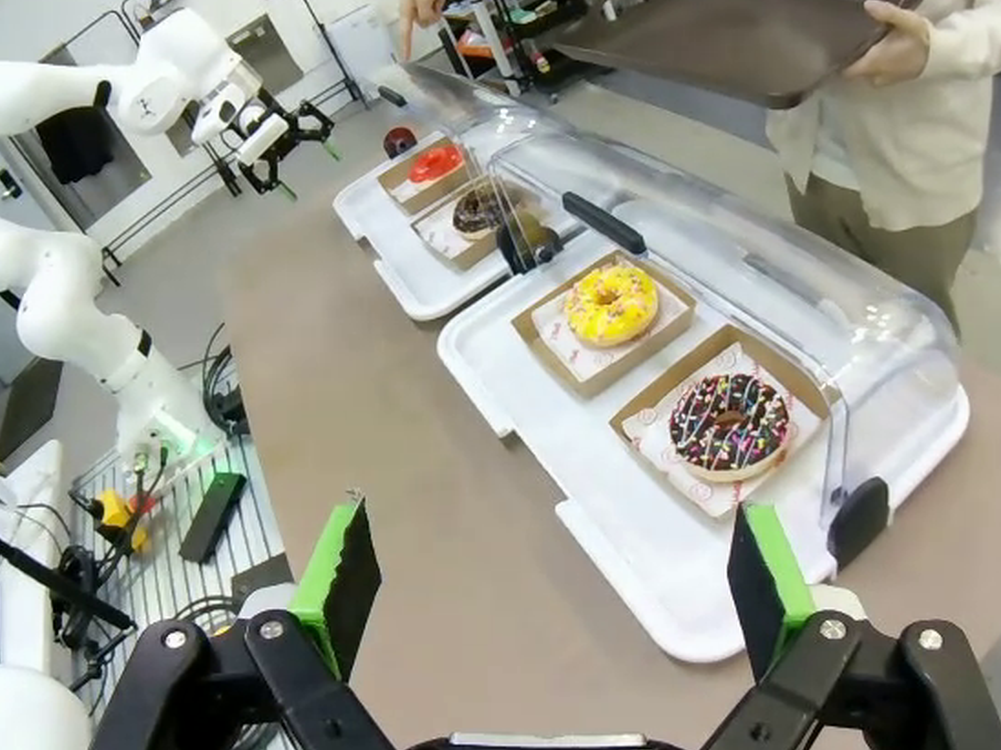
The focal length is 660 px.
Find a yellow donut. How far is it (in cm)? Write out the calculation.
Location: (612, 305)
Edges: (570, 326), (653, 284)
Size in pixels = sqrt((653 - 570)**2 + (326 - 284)**2) = 93 px
True size ~ 9.1 cm
Distance from the camera = focal length * true size / size in pixels = 660 * 9.1 / 93 = 64.6 cm
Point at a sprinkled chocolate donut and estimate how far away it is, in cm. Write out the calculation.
Location: (729, 424)
Edges: (670, 431), (787, 421)
Size in pixels = sqrt((787 - 670)**2 + (431 - 421)**2) = 117 px
True size ~ 9.2 cm
Distance from the camera = focal length * true size / size in pixels = 660 * 9.2 / 117 = 51.9 cm
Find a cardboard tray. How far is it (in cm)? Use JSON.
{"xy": [649, 345], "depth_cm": 59.9}
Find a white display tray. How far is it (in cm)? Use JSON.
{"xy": [653, 542], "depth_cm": 47.8}
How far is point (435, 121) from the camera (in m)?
0.715
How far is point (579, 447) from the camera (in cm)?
56.6
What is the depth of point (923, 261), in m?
0.818
